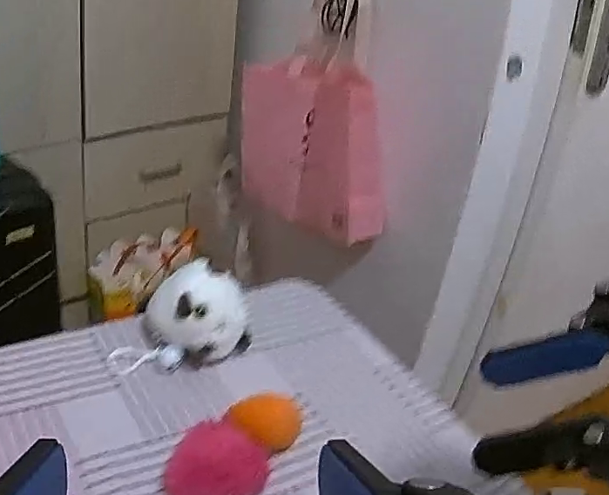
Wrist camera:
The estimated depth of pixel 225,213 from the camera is one thousand three hundred seventy-seven millimetres.
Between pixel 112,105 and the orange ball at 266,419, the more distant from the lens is pixel 112,105.
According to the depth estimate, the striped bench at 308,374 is five hundred twenty-one millimetres from the camera.
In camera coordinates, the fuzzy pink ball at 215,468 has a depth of three hundred seventy-six millimetres.
